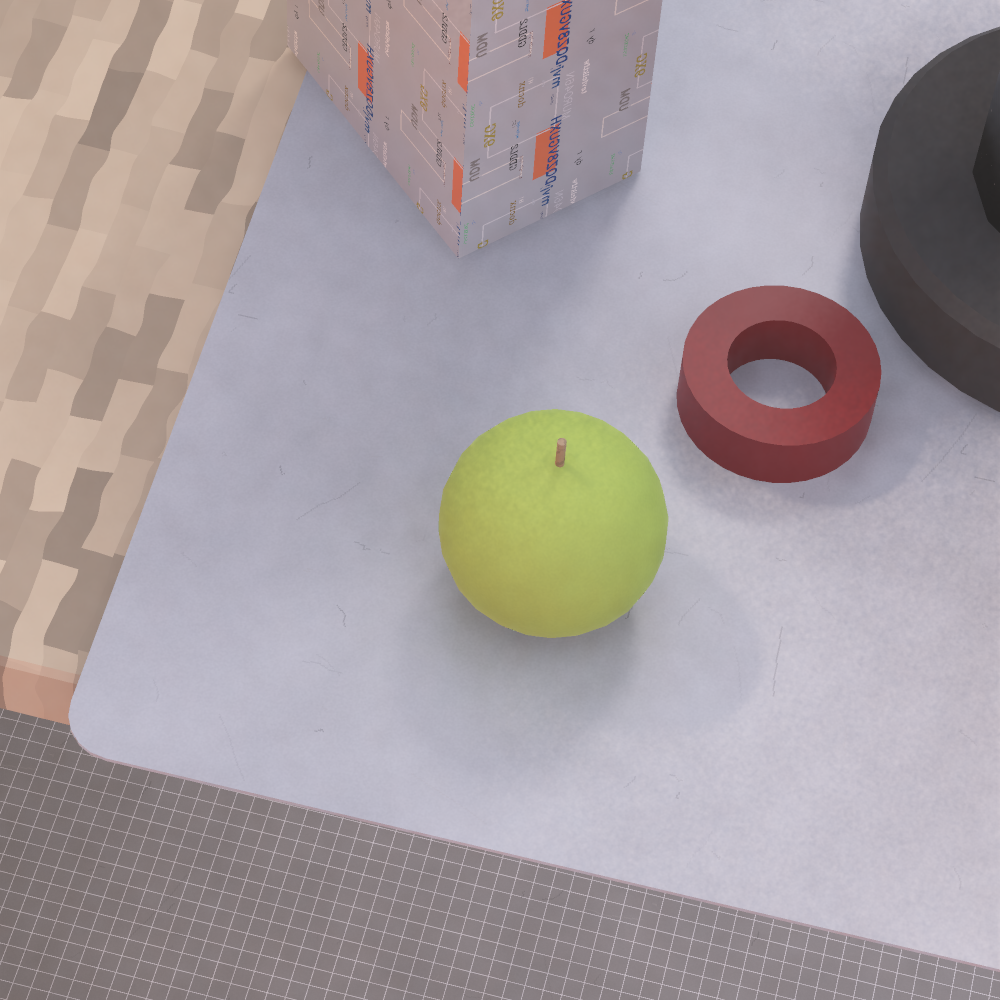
[request] how far away is pixel (478,101) from the camera in this shot
Give it in mm. No need to be exact. Leave out the unit.
[reply] 854
[request] Please report the distance between the lens and pixel (265,824). Give it in mm. No need to be exact. Leave out the unit.
[reply] 1665
[request] Pixel (734,163) — depth, in mm? No need to be exact. Leave out the unit.
[reply] 937
[request] distance from camera to pixel (948,378), in mm? No need to be exact. Leave out the unit.
[reply] 887
[request] distance from pixel (948,378) to pixel (265,824), in mm? No need to be exact. Leave out the unit.
[reply] 850
[request] How far is pixel (103,537) to pixel (478,101), in mm? No need to be exact. Leave out the unit.
[reply] 164
[request] Tell me how far into the scene pixel (805,388) sits, measured from the camera. Give it in mm. No need to be exact. Leave out the unit.
[reply] 889
